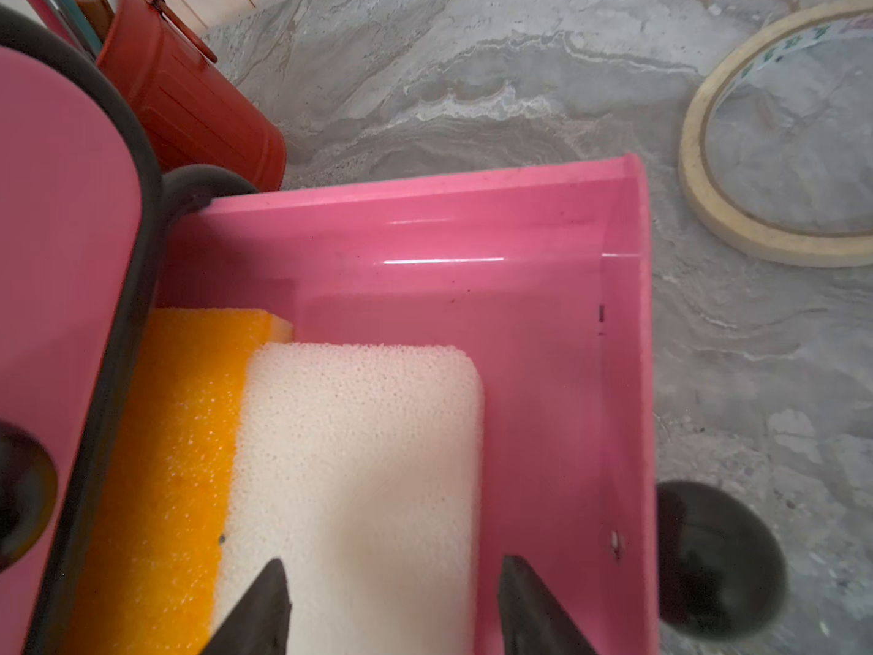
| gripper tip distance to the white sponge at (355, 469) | 1.1 inches |
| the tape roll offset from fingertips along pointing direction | 4.1 inches |
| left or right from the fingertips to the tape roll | right |
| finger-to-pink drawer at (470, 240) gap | 3.6 inches |
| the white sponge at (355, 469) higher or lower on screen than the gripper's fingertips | higher |
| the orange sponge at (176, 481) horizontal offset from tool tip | left: 2.8 inches |
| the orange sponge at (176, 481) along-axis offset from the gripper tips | 1.5 inches |
